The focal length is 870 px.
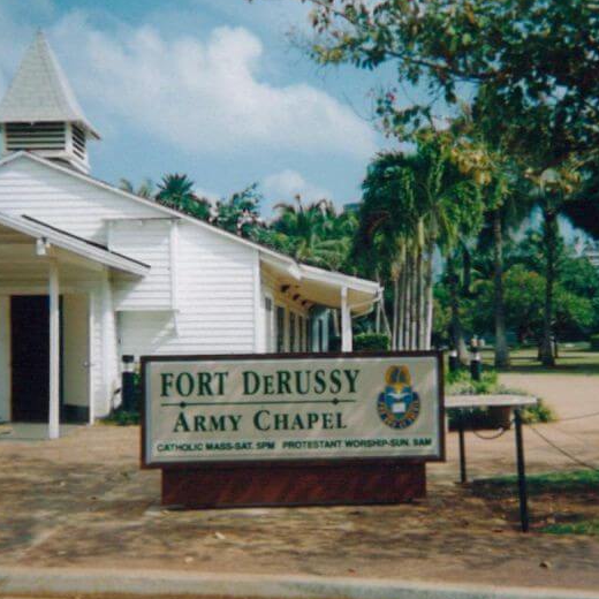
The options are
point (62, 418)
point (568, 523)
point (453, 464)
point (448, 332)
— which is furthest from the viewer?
point (448, 332)

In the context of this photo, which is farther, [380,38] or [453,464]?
[453,464]

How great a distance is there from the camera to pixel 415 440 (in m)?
8.35

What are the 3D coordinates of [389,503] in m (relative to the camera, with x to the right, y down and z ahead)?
(0.88, 1.99, 8.43)

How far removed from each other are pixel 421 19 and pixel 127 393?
10.4 metres

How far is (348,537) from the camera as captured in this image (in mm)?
7224

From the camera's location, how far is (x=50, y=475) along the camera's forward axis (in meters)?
10.6

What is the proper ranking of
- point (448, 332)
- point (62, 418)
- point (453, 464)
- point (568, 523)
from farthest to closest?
point (448, 332), point (62, 418), point (453, 464), point (568, 523)

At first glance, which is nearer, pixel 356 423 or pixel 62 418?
pixel 356 423

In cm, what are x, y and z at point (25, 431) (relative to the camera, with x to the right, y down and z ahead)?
(-473, 228, 1502)

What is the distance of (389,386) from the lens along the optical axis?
27.7 feet

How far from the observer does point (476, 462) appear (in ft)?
37.0

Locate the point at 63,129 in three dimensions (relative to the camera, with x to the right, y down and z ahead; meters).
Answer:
(-5.13, -3.70, 18.88)

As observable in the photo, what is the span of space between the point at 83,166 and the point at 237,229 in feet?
132

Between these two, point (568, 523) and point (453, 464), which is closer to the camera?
point (568, 523)

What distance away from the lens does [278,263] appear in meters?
17.5

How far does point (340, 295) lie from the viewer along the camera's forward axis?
22.2 meters

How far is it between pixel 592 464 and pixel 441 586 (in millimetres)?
5833

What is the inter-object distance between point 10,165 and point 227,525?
12503 millimetres

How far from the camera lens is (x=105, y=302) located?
1664 cm

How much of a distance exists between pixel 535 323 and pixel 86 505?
5951 cm

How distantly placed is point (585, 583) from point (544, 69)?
496 cm

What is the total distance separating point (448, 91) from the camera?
8834 millimetres
